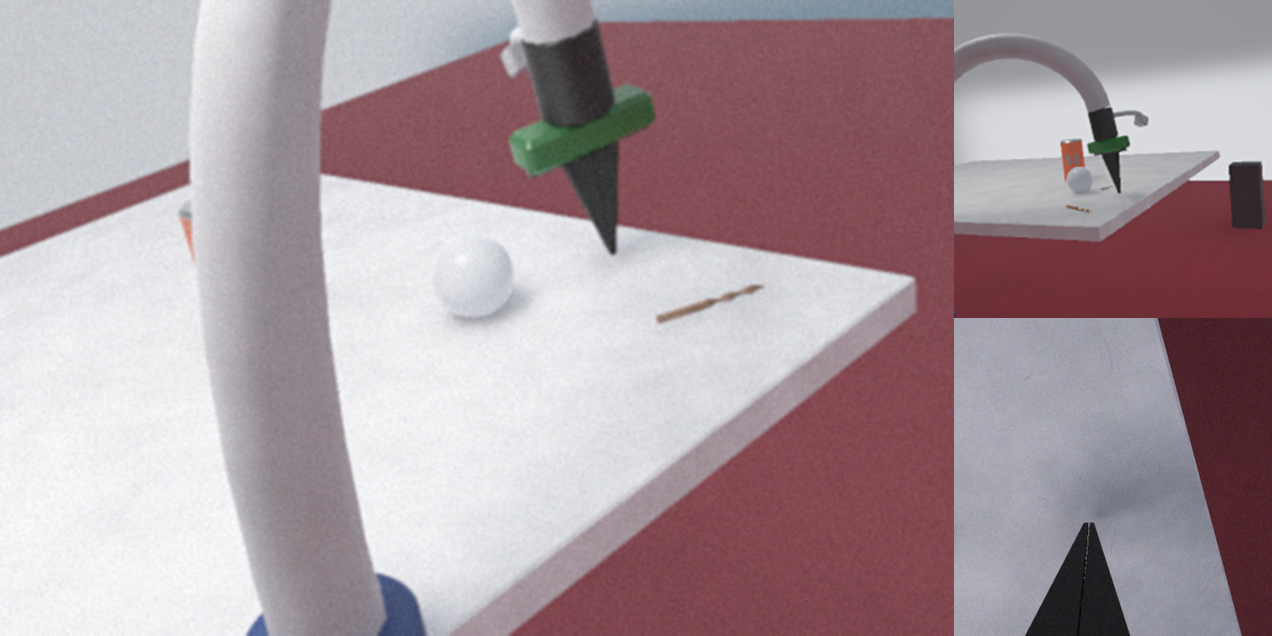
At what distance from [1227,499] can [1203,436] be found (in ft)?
0.955

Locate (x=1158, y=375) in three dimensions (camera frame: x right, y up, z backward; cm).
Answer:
(2.1, 4.8, -15.1)

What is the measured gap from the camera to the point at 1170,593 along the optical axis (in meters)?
0.212

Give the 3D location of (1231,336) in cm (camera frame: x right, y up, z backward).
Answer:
(36.8, 43.7, -99.7)

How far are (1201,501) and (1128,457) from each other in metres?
0.052

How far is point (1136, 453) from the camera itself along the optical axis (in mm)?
167

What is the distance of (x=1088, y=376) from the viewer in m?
0.147

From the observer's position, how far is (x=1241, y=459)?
1187mm

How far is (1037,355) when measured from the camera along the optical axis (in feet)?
0.462

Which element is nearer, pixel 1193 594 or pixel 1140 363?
pixel 1140 363

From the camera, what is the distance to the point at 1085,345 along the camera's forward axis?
0.142 m

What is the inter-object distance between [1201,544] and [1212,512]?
44.54 inches

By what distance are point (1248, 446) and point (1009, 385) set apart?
3.799 feet

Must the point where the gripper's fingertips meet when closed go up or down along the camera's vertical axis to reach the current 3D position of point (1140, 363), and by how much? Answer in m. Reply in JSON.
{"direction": "up", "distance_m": 0.079}

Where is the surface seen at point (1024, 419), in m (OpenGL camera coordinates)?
(-0.042, 0.027, -0.152)

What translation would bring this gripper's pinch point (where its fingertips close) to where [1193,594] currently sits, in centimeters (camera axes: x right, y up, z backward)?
(6.6, -5.2, -4.1)

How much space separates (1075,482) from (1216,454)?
42.32 inches

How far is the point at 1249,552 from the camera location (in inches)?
54.57

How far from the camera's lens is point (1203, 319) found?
0.966m

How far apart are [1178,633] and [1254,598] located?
1496mm

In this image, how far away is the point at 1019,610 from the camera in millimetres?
202
